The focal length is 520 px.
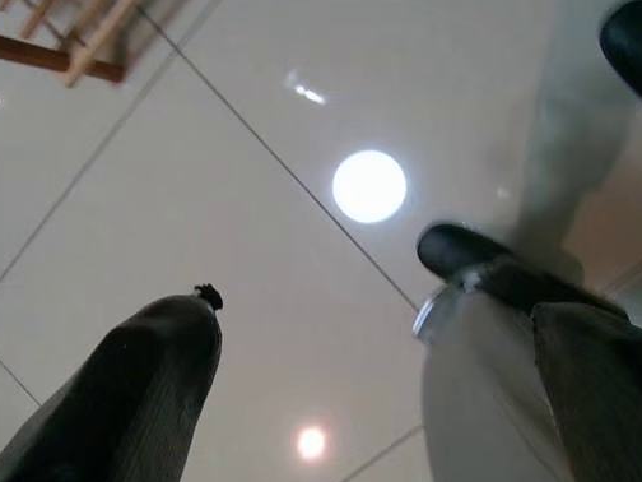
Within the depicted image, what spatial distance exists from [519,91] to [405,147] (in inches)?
5.84

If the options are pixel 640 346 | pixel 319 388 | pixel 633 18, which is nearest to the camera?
pixel 640 346

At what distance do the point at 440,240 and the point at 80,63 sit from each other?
49.5cm

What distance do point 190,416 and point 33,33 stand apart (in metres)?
0.760

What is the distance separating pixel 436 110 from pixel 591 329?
0.597 m

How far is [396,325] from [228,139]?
0.340 m

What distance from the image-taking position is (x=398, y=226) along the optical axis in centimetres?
67.8

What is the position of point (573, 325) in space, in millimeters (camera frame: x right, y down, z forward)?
(42, 14, 84)

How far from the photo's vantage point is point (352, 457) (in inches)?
29.53

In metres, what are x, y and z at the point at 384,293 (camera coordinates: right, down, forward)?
(0.085, 0.072, 0.696)

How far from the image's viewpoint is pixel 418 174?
0.660 metres

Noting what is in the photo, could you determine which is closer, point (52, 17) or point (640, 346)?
point (640, 346)

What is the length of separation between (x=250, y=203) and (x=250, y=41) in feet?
0.687

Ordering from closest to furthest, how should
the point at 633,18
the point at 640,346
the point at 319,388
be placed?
the point at 640,346 → the point at 633,18 → the point at 319,388

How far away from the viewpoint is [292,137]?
27.14 inches

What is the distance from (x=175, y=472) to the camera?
0.079 m

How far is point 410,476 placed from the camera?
73.2 cm

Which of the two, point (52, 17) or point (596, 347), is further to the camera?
point (52, 17)

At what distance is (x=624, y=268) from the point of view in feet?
2.067

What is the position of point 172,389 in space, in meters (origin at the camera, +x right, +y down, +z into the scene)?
(-0.021, 0.021, 0.074)

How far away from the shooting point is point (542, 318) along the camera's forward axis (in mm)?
96

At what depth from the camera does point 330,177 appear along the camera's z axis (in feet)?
2.257

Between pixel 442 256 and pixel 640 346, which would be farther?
pixel 442 256
